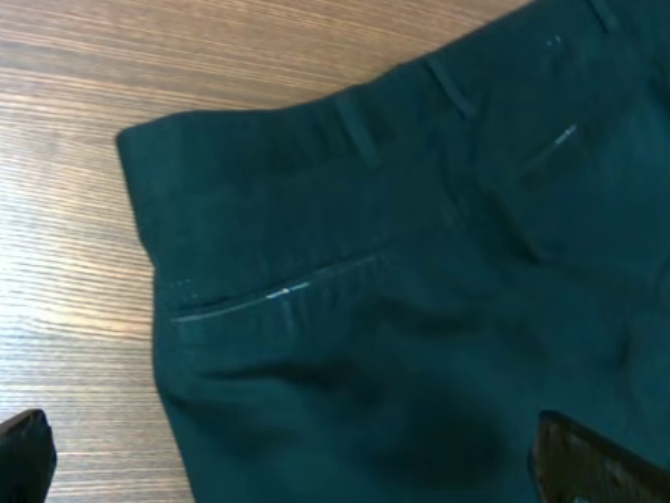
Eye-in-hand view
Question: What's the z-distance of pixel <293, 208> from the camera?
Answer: 28.4 centimetres.

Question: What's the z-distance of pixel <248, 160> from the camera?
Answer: 27.9 centimetres.

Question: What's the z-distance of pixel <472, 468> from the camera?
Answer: 29.7 centimetres.

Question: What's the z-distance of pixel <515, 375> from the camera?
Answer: 31.7 centimetres.

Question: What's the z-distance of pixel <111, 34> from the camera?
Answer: 26.3 centimetres.

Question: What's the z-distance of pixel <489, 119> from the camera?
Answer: 34.3 centimetres.

